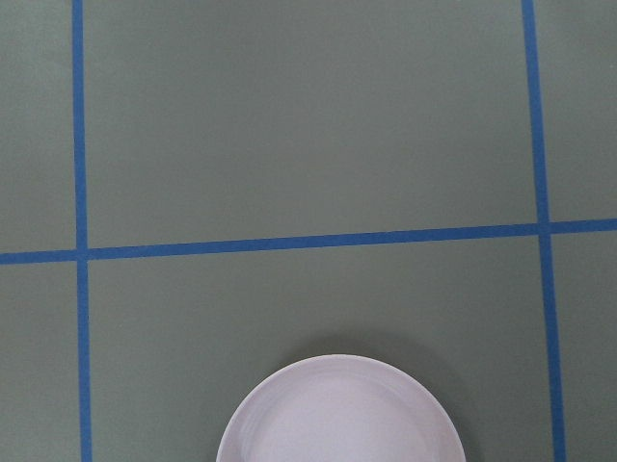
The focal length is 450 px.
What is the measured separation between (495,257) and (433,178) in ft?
0.281

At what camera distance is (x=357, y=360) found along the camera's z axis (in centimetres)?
36.0

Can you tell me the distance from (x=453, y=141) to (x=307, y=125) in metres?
0.129

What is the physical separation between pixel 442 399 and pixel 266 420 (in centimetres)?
15.1

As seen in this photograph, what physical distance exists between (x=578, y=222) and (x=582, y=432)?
0.176 m

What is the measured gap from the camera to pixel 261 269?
39.4cm

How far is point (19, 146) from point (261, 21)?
0.251m

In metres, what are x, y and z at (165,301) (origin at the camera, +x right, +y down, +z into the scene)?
(-0.127, 0.061, 0.397)

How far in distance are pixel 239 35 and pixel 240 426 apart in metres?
0.342

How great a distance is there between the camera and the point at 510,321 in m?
0.379

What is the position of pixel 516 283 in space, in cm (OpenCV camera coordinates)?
(17.7, 4.3, 38.0)

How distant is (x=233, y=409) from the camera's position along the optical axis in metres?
0.389

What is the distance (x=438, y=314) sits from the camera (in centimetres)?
38.3

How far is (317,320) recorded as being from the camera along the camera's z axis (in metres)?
0.389

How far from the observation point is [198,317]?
0.395 metres

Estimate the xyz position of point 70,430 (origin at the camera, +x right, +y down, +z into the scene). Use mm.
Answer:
(-211, 176, 397)

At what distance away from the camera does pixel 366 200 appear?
0.391 m

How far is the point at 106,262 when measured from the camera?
15.83 inches
